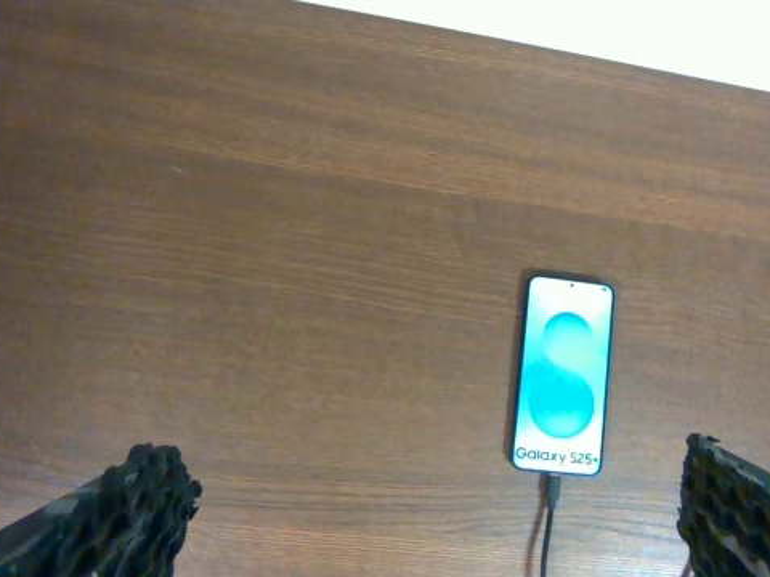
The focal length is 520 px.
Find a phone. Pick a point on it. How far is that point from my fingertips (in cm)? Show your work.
Where the fingertips would meet: at (433, 473), depth ≈ 9.5 cm
Phone: at (568, 310), depth ≈ 43.5 cm
Ahead = object depth - fingertip depth = 43.5 - 9.5 = 34.0 cm
Right of the fingertips ≈ 10.9 cm
Down from the fingertips ≈ -1.6 cm
Total distance = √(ahead² + right² + down²) = √(34.0² + 10.9² + (-1.6)²) = 35.7 cm
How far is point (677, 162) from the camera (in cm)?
47.6
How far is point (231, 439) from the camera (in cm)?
39.6
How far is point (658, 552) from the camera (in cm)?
43.0
